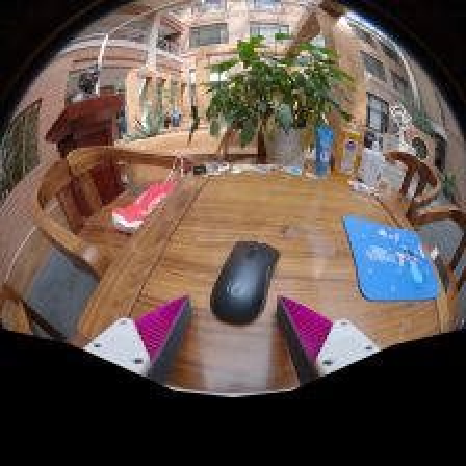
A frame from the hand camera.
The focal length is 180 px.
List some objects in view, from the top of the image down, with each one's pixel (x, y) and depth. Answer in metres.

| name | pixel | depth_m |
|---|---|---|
| blue tube | [323, 136] | 0.451 |
| yellow bottle | [348, 159] | 0.461 |
| white bottle | [371, 167] | 0.454 |
| red and white bag | [130, 219] | 0.533 |
| black computer mouse | [240, 292] | 0.182 |

